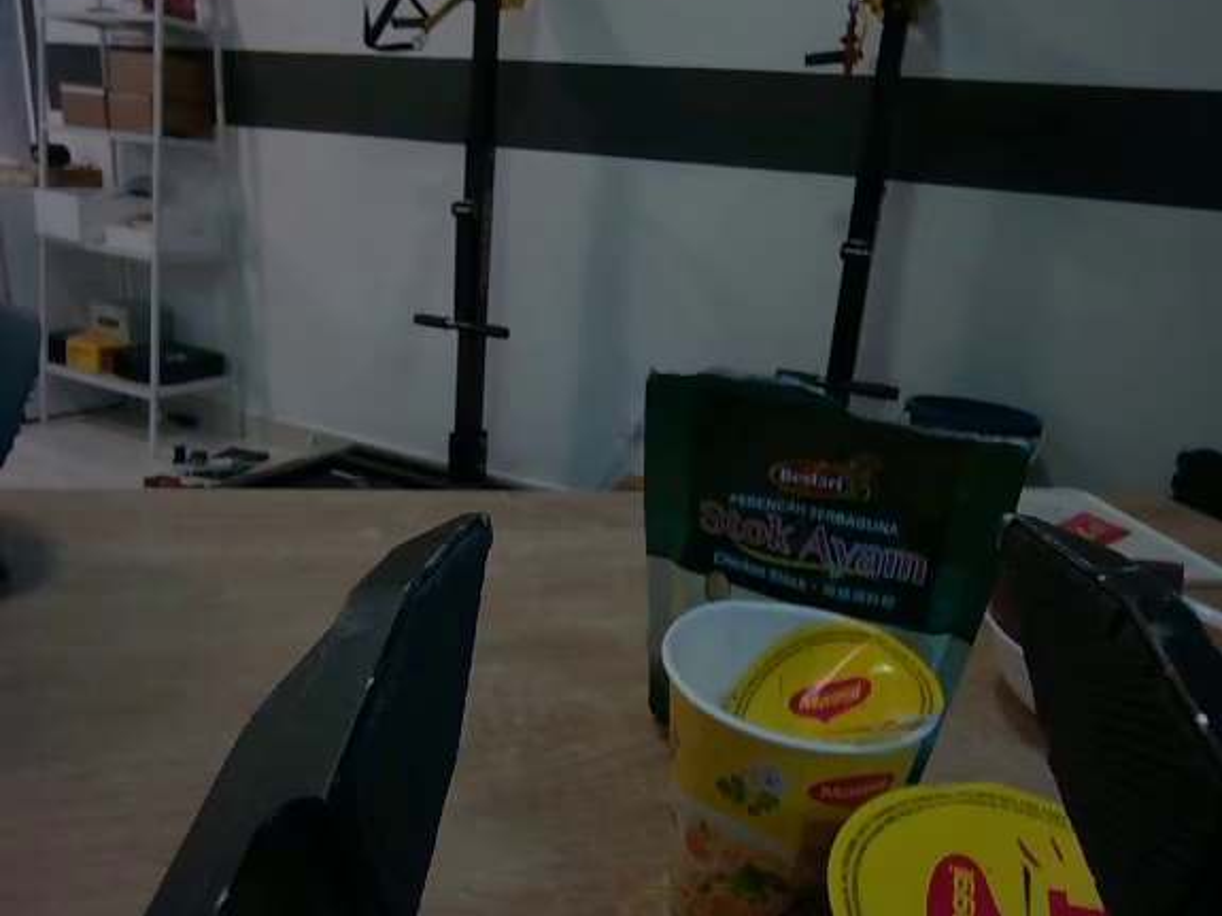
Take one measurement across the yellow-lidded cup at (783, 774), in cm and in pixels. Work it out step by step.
True span ~ 8.0 cm
Opposite edges: (672, 778), (908, 770)
Apparent span = sqrt((908 - 672)**2 + (778 - 770)**2) = 236 px
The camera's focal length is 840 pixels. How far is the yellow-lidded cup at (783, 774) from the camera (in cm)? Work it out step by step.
Depth = focal length * true span / apparent span = 840 * 8.0 / 236 = 28.5 cm
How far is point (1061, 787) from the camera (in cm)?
9.0
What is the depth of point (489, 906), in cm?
27.8
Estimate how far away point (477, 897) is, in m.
0.28
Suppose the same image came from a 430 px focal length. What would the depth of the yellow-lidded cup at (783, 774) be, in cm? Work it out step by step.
Depth = focal length * true span / apparent span = 430 * 8.0 / 236 = 14.6 cm
